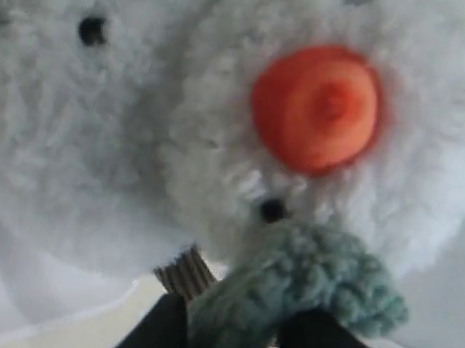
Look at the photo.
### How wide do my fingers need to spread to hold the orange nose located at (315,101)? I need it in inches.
1.0in

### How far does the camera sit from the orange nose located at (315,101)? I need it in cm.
9.8cm

